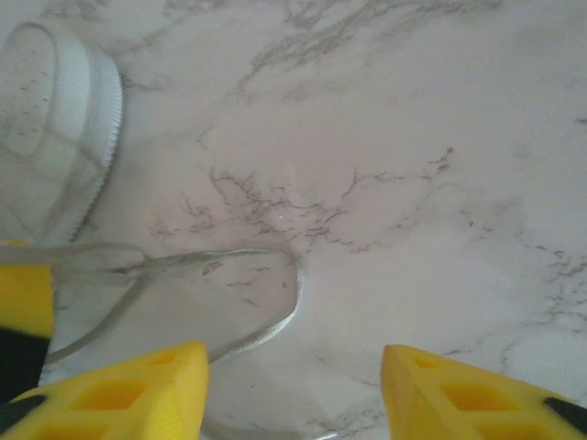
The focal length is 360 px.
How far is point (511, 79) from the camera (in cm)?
19.9
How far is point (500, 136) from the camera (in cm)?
19.6
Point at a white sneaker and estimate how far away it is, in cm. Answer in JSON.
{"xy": [60, 84], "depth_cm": 21.5}
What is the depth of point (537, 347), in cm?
17.9
